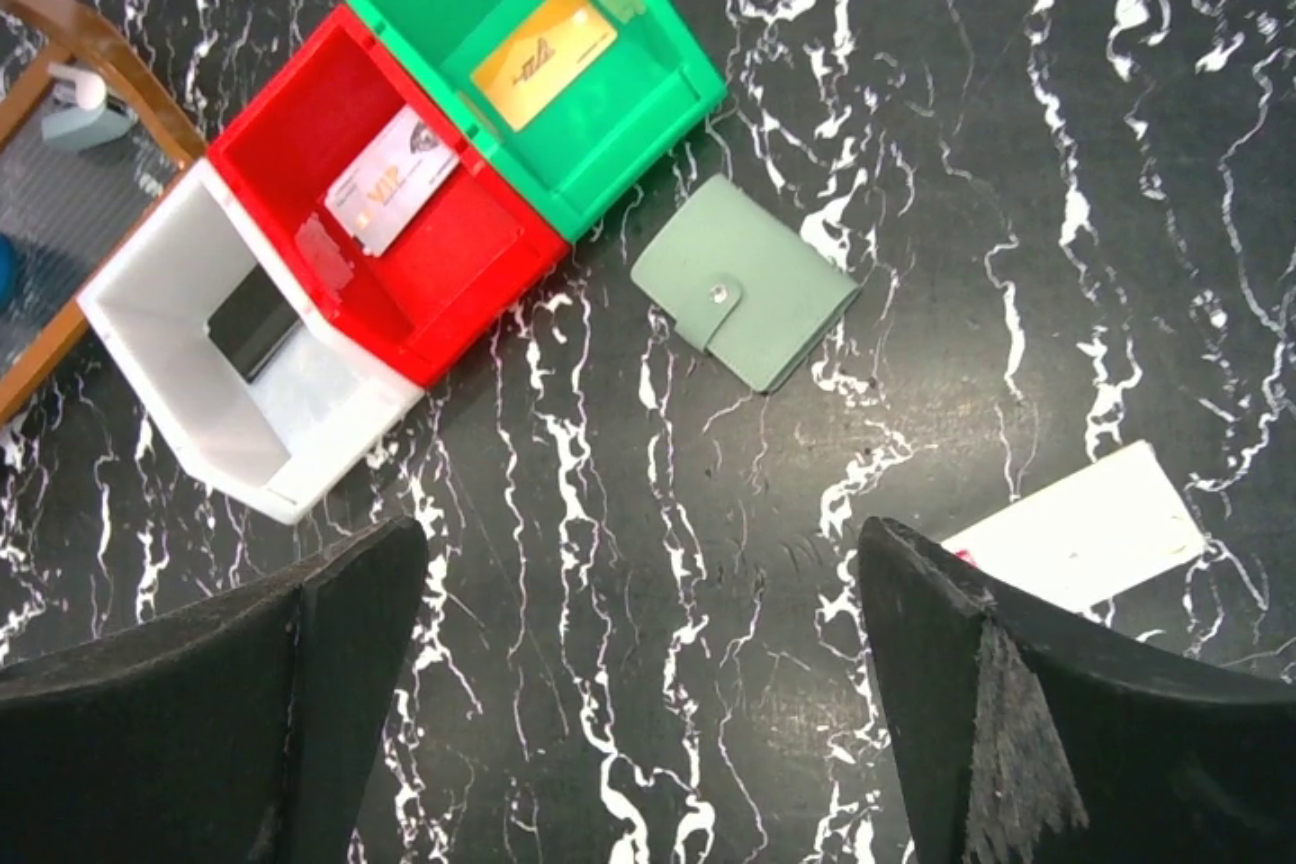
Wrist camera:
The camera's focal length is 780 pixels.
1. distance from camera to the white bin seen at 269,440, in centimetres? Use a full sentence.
Looking through the camera, the white bin seen at 269,440 is about 49.8 centimetres away.
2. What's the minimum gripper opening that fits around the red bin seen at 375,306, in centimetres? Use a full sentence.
The physical width of the red bin seen at 375,306 comes out to 11.8 centimetres.
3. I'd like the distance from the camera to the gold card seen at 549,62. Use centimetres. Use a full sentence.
Along the camera's viewing axis, the gold card seen at 549,62 is 48.0 centimetres out.
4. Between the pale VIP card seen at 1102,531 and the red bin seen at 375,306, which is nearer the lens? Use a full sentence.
Looking at the red bin seen at 375,306 and the pale VIP card seen at 1102,531, the camera sits closer to the pale VIP card.
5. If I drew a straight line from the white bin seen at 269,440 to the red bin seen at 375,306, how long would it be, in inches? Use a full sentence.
The distance separating the white bin seen at 269,440 and the red bin seen at 375,306 is roughly 4.8 inches.
